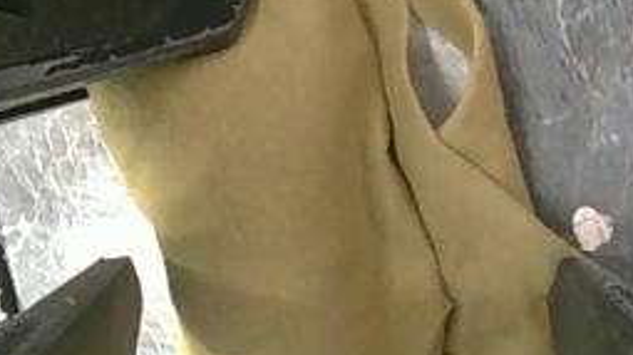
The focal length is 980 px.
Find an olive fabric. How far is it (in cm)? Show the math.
Position in the image: (361, 259)
Edges: (122, 173), (492, 60)
Size in the image = √((492 - 122)² + (173 - 60)²) = 387 px
Physical size ≈ 6.0 cm
Distance = focal length × physical size / size in the image = 980 × 6.0 / 387 = 15.2 cm
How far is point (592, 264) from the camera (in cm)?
14.1
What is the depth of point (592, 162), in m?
0.144
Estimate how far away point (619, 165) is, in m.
0.142
